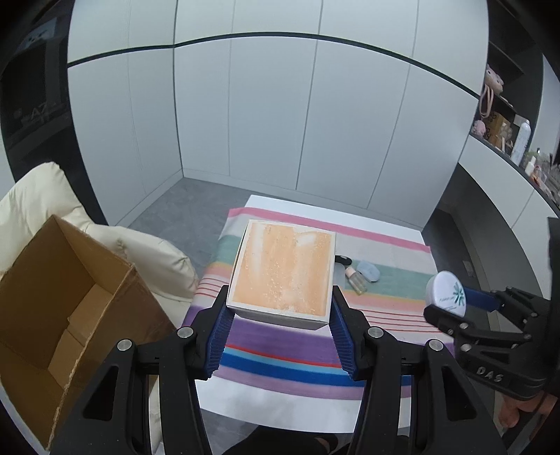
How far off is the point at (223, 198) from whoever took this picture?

approx. 135.9 cm

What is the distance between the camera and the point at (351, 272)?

approx. 41.8 cm

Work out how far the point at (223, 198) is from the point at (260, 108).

approx. 61.8 cm

